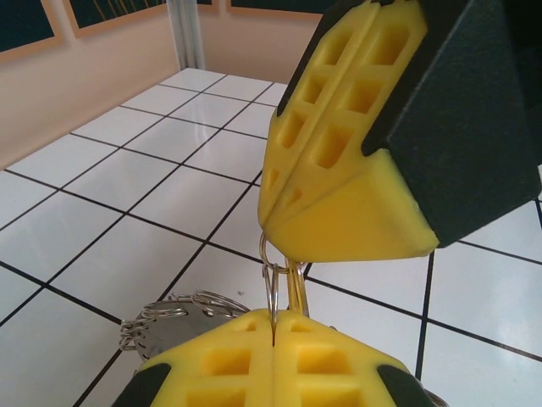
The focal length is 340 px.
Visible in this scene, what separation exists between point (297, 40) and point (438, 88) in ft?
2.063

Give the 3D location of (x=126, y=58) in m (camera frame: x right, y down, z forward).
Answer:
(-0.252, -0.259, 0.588)

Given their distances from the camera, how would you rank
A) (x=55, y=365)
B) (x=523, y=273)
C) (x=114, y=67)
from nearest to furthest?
(x=55, y=365), (x=523, y=273), (x=114, y=67)

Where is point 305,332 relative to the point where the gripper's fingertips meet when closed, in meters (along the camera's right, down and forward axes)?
(0.007, -0.004, -0.016)

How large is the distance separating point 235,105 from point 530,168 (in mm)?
512

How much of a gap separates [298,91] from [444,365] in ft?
0.756

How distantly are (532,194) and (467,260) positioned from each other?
0.840ft

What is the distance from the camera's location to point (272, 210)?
0.281 ft

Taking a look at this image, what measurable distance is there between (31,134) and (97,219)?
22.7cm

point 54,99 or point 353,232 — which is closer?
point 353,232

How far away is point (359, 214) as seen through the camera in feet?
0.235

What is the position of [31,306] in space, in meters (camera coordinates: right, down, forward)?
(-0.194, 0.082, 0.270)

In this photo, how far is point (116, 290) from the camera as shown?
28.2 cm

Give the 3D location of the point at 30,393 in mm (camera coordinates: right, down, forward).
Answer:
(-159, 125, 221)

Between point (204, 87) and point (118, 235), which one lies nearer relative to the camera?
point (118, 235)

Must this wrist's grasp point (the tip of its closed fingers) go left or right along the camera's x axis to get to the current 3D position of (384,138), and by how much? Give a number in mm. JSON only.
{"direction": "right", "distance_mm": 19}

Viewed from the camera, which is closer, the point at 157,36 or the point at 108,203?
the point at 108,203

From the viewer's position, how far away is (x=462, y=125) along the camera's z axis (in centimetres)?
6.4

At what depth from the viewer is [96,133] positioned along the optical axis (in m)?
0.483

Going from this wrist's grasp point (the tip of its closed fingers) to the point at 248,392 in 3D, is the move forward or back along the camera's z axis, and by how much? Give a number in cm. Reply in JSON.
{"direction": "back", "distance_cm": 3.7}

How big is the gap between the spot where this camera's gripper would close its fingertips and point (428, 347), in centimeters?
20.1

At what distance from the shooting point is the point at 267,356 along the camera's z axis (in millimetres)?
67

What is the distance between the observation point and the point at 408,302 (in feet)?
0.889

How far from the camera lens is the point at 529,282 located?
284 mm

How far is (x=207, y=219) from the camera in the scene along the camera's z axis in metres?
0.348

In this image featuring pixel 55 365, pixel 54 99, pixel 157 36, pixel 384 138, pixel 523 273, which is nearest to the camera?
pixel 384 138
